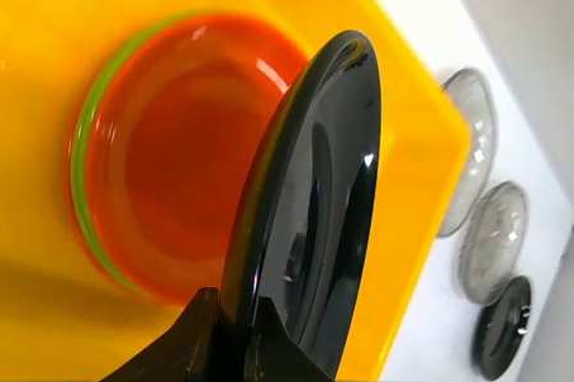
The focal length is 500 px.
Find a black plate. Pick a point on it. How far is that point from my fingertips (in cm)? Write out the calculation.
Where the fingertips would meet: at (235, 303), depth ≈ 14.9 cm
Black plate: at (502, 325), depth ≈ 66.1 cm
Forward = object depth - fingertip depth = 66.1 - 14.9 = 51.2 cm
Right of the fingertips ≈ 33.5 cm
Down from the fingertips ≈ 8.8 cm
Distance = √(forward² + right² + down²) = √(51.2² + 33.5² + 8.8²) = 61.8 cm
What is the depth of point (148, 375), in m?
0.08
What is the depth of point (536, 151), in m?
0.63
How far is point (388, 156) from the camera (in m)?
0.41
